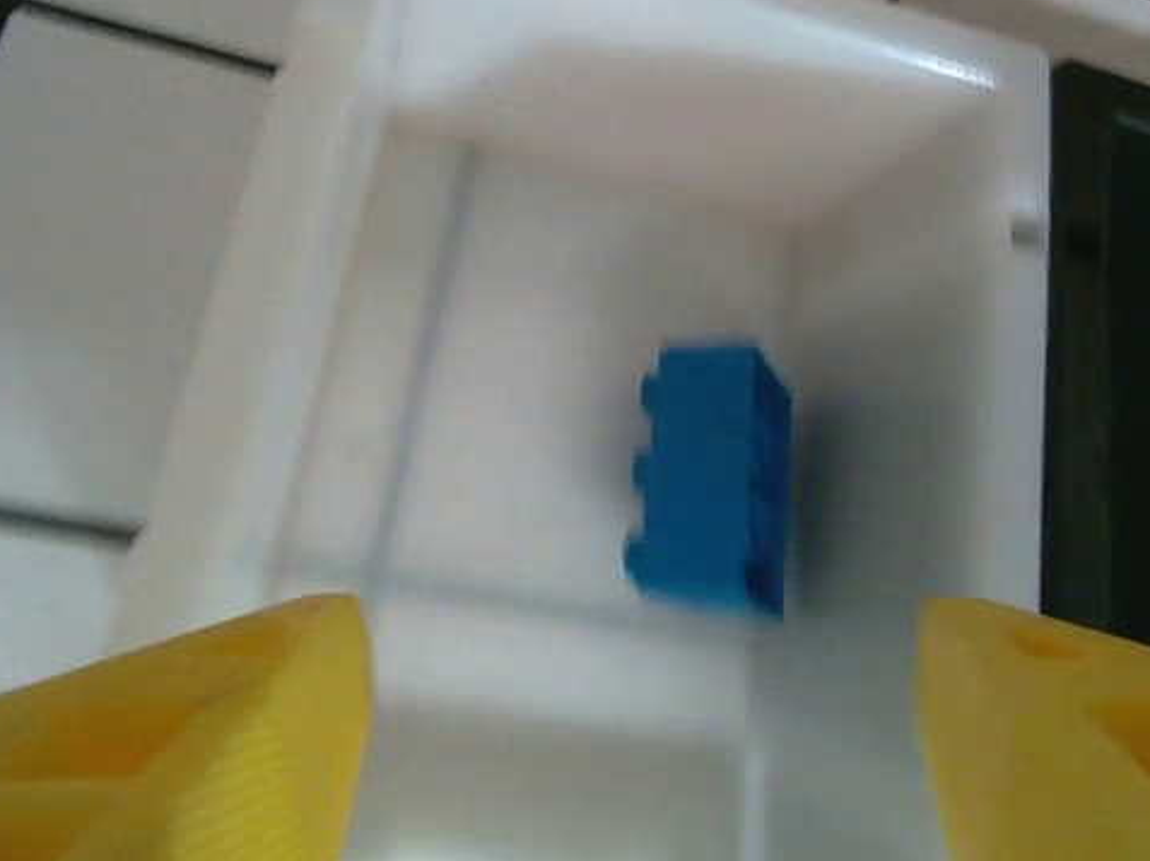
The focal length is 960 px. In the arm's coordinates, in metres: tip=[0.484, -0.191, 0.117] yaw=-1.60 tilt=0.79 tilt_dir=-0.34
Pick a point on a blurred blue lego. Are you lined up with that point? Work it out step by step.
Blurred blue lego: pixel (714, 478)
Going straight down, the gripper lands at: (476, 605)
Offset right in the image ≈ 0.036 m
Offset up in the image ≈ 0.023 m
Image right, in the arm's axes = (cos(yaw), sin(yaw)) = (cos(-1.60), sin(-1.60)) = (-0.029, -1.000)
Image up, in the arm's axes = (-sin(yaw), cos(yaw)) = (1.000, -0.029)
Move = offset right × image right + offset up × image up = 0.036 × (-0.029, -1.000) + 0.023 × (1.000, -0.029) = (0.022, -0.037) m
Goal = tip + move = (0.484, -0.191) + (0.022, -0.037) = (0.506, -0.228) m
Length of the move = √(0.022² + (-0.037)²) = 0.043 m
Lined up (within 0.02 m)? 0.043 ≥ 0.02, so no
